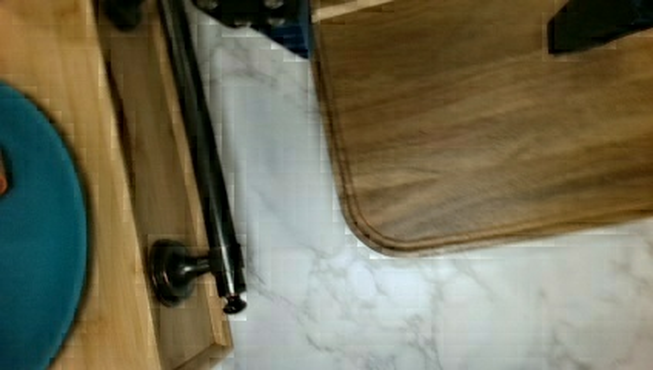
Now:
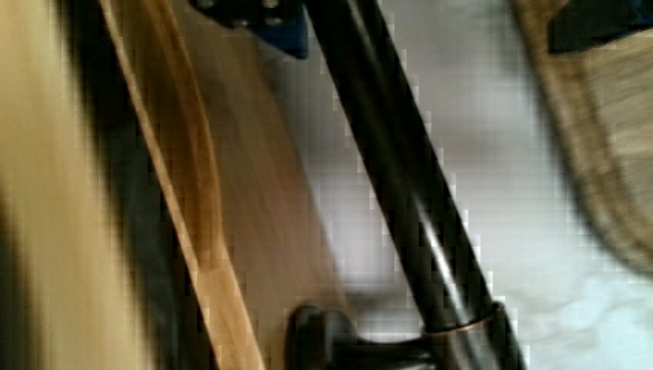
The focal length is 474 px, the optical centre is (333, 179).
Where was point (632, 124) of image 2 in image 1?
[364, 172]
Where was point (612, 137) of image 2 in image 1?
[355, 177]
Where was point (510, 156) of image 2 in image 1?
[316, 181]
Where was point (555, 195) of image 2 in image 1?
[333, 202]
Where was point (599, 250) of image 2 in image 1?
[350, 230]
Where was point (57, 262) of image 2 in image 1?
[103, 197]
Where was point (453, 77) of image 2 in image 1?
[294, 138]
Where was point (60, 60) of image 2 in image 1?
[114, 125]
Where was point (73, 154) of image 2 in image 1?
[114, 159]
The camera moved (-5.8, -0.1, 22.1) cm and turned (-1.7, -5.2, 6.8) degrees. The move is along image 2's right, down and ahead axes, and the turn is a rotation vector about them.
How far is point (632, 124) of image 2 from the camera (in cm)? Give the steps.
Match in image 1: (364, 172)
Lens distortion: small
Without the rotation = (364, 172) rotated by (1.7, 5.2, -6.8) degrees = (406, 152)
Disparity in x = 406 − 632 = -226 px
Pixels from centre = 406 − 333 = 73 px
Depth = (focal length × move right − pixels from centre × move ahead) ÷ disparity = (474 × (-5.8) − 73 × 22.1) ÷ (-226) = (-2749.2 − 1613.3) ÷ (-226) = -4362.5 ÷ (-226) = 19.3 cm
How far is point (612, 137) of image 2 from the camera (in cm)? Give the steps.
Match in image 1: (355, 177)
Lens distortion: small
Without the rotation = (355, 177) rotated by (1.7, 5.2, -6.8) degrees = (397, 158)
Disparity in x = 397 − 612 = -215 px
Pixels from centre = 397 − 333 = 64 px
Depth = (focal length × move right − pixels from centre × move ahead) ÷ disparity = (474 × (-5.8) − 64 × 22.1) ÷ (-215) = (-2749.2 − 1414.4) ÷ (-215) = -4163.6 ÷ (-215) = 19.4 cm
